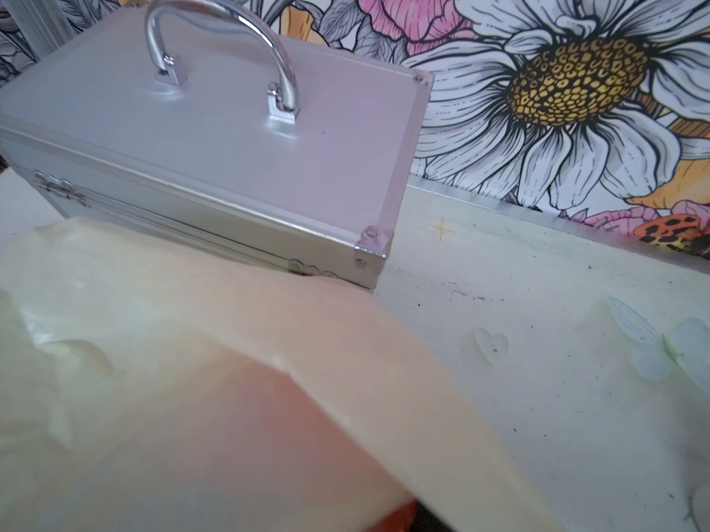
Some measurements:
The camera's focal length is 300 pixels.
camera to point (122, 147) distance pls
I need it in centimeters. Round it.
Around 16 cm.
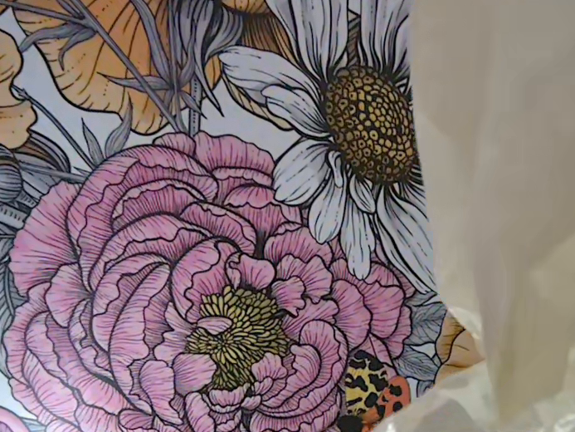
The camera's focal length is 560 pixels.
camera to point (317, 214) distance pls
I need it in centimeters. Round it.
Around 54 cm.
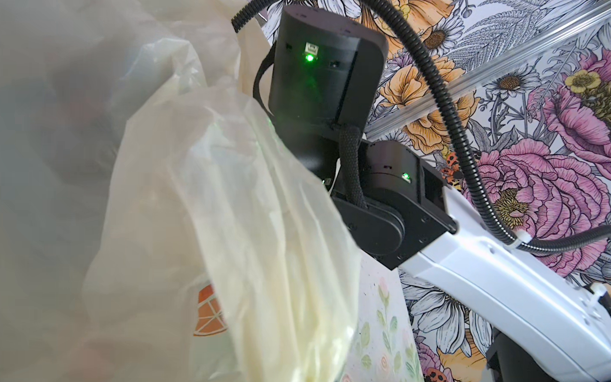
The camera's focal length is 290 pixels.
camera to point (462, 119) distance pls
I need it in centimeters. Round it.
Around 88 cm.
